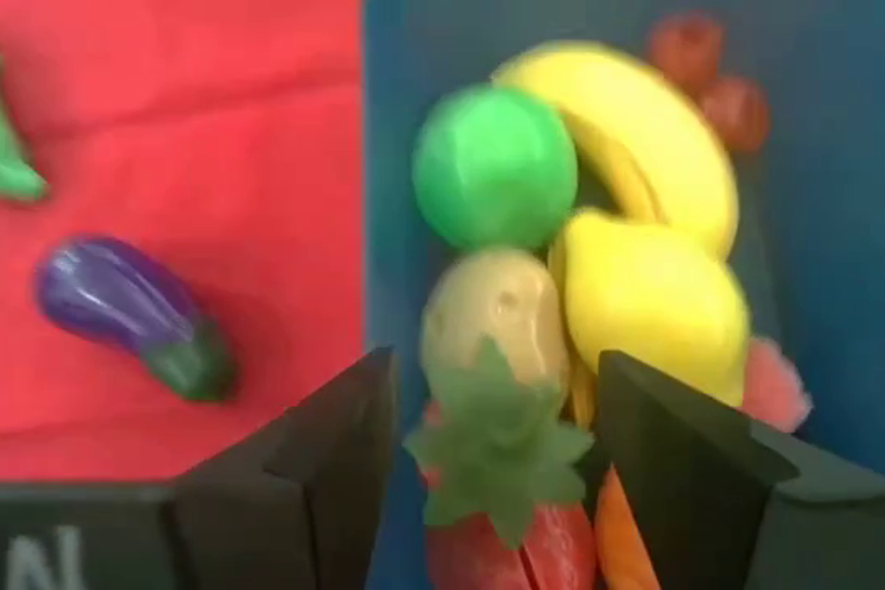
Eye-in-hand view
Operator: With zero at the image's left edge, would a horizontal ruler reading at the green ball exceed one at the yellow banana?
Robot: No.
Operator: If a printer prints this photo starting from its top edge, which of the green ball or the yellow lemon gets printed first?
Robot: The green ball.
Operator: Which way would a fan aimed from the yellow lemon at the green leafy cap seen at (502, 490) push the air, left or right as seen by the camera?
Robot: Left.
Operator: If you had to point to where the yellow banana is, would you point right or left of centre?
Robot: Right.
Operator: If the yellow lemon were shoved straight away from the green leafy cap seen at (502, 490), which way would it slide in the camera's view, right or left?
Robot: Right.
